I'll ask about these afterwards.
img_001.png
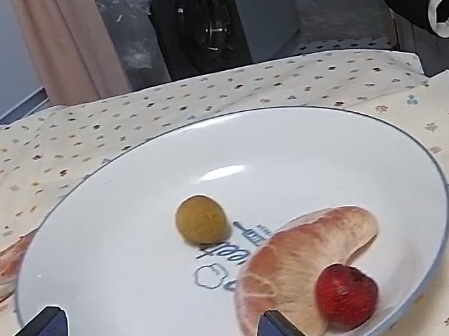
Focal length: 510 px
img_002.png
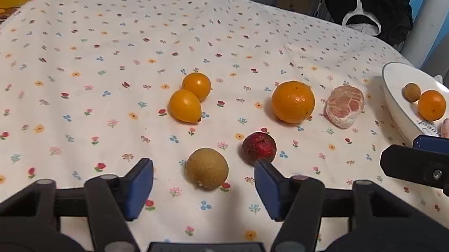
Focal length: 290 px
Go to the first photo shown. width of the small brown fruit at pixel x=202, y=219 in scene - 3 cm
